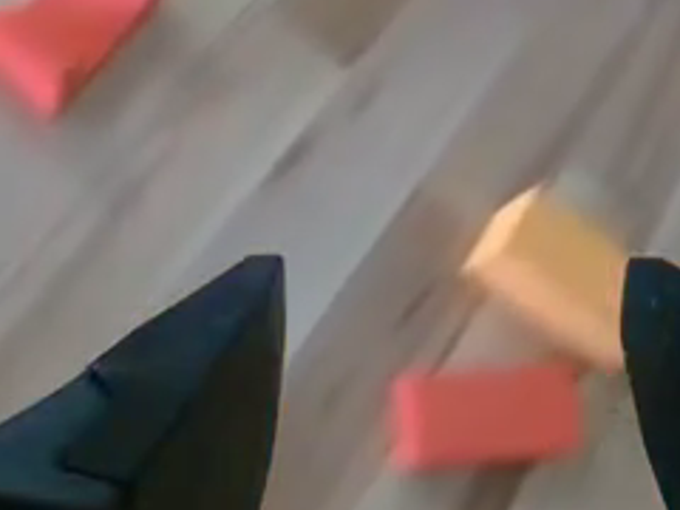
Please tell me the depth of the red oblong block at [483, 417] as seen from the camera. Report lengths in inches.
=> Around 11.6 in.
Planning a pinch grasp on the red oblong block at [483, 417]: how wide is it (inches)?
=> Around 1.1 in.
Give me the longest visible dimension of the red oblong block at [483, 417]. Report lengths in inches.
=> Around 2.5 in.
